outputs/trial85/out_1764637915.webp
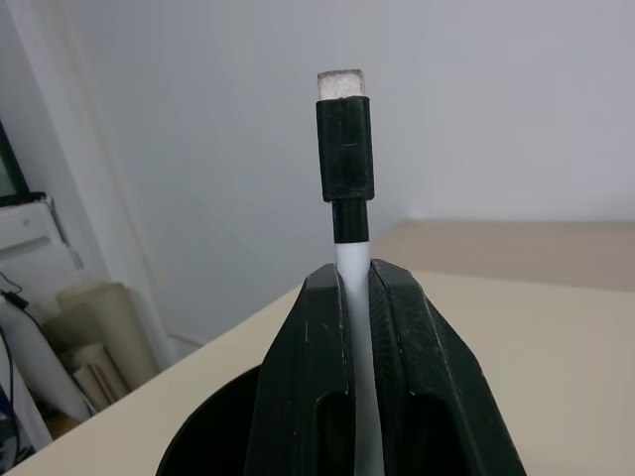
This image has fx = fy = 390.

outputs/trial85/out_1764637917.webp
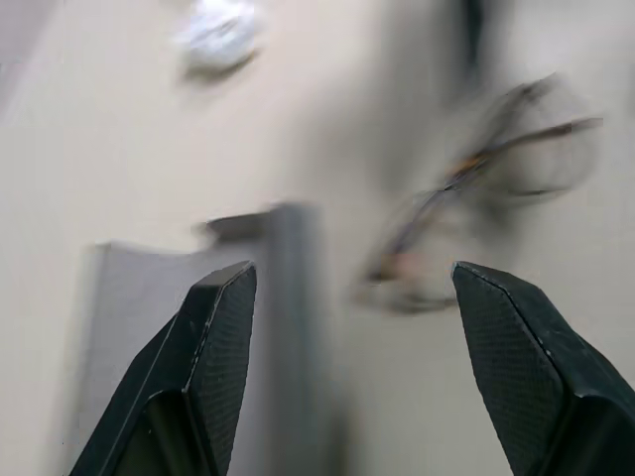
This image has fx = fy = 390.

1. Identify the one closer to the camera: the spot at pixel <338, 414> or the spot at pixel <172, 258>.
the spot at pixel <338, 414>
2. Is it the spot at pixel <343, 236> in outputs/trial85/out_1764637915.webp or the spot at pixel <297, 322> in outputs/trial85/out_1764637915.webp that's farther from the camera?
the spot at pixel <343, 236> in outputs/trial85/out_1764637915.webp
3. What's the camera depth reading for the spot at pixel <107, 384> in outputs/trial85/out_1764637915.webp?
1172 mm
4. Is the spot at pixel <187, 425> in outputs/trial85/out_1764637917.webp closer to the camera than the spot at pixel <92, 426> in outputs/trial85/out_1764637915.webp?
yep
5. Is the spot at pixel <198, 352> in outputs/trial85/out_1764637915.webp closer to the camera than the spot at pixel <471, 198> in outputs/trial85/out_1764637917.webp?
nope
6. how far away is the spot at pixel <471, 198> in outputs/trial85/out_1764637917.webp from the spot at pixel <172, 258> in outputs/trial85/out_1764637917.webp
162 mm
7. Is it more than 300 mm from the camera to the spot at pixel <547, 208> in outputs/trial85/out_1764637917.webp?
nope
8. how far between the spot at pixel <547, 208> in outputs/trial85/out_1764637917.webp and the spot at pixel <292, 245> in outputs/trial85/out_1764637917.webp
121 mm
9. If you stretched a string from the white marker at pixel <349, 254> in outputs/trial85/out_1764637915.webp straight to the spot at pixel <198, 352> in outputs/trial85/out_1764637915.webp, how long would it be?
343 mm
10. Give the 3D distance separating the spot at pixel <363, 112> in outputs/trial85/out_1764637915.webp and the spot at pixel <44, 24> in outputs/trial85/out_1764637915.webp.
1314 mm
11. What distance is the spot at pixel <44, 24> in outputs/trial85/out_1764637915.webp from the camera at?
1028 mm
